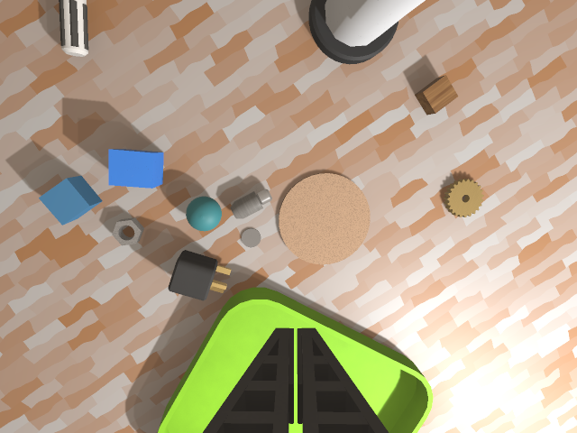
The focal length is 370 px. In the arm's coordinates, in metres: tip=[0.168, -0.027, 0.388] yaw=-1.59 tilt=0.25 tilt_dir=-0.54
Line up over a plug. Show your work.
Plug: at (250, 204)
Where the gripper would land: (259, 200)
Offset right in the image: about -0.010 m
Offset up in the image: about -0.002 m
Image right, in the arm's axes = (cos(yaw), sin(yaw)) = (cos(-1.59), sin(-1.59)) = (-0.019, -1.000)
Image up, in the arm's axes = (-sin(yaw), cos(yaw)) = (1.000, -0.019)
Move = offset right * image right + offset up * image up = -0.010 * (-0.019, -1.000) + (-0.002) * (1.000, -0.019) = (-0.002, 0.010) m
New position = tip + move = (0.168, -0.027) + (-0.002, 0.010) = (0.166, -0.017) m
Distance to move = sqrt((-0.002)^2 + 0.010^2) = 0.010 m
Lined up already (within 0.02 m)? 0.010 < 0.02, so yes
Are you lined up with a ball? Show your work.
Ball: at (204, 213)
Where the gripper would land: (259, 200)
Offset right in the image: about -0.056 m
Offset up in the image: about -0.008 m
Image right, in the arm's axes = (cos(yaw), sin(yaw)) = (cos(-1.59), sin(-1.59)) = (-0.019, -1.000)
Image up, in the arm's axes = (-sin(yaw), cos(yaw)) = (1.000, -0.019)
Move = offset right * image right + offset up * image up = -0.056 * (-0.019, -1.000) + (-0.008) * (1.000, -0.019) = (-0.007, 0.056) m
New position = tip + move = (0.168, -0.027) + (-0.007, 0.056) = (0.161, 0.029) m
Distance to move = sqrt((-0.007)^2 + 0.056^2) = 0.056 m
Lined up (within 0.02 m)? 0.056 >= 0.02, so no
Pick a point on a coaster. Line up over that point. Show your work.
Coaster: at (324, 218)
Where the gripper would land: (259, 200)
Offset right in the image: about 0.072 m
Offset up in the image: about -0.024 m
Image right, in the arm's axes = (cos(yaw), sin(yaw)) = (cos(-1.59), sin(-1.59)) = (-0.019, -1.000)
Image up, in the arm's axes = (-sin(yaw), cos(yaw)) = (1.000, -0.019)
Move = offset right * image right + offset up * image up = 0.072 * (-0.019, -1.000) + (-0.024) * (1.000, -0.019) = (-0.025, -0.072) m
New position = tip + move = (0.168, -0.027) + (-0.025, -0.072) = (0.143, -0.099) m
Distance to move = sqrt((-0.025)^2 + (-0.072)^2) = 0.076 m
Lined up already (within 0.02 m)? 0.076 >= 0.02, so no
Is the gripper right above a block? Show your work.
Block: at (135, 168)
Where the gripper would land: (259, 200)
Offset right in the image: about -0.116 m
Offset up in the image: about 0.038 m
Image right, in the arm's axes = (cos(yaw), sin(yaw)) = (cos(-1.59), sin(-1.59)) = (-0.019, -1.000)
Image up, in the arm's axes = (-sin(yaw), cos(yaw)) = (1.000, -0.019)
Move = offset right * image right + offset up * image up = -0.116 * (-0.019, -1.000) + 0.038 * (1.000, -0.019) = (0.040, 0.115) m
New position = tip + move = (0.168, -0.027) + (0.040, 0.115) = (0.208, 0.088) m
Distance to move = sqrt(0.040^2 + 0.115^2) = 0.122 m
Lined up (within 0.02 m)? 0.122 >= 0.02, so no
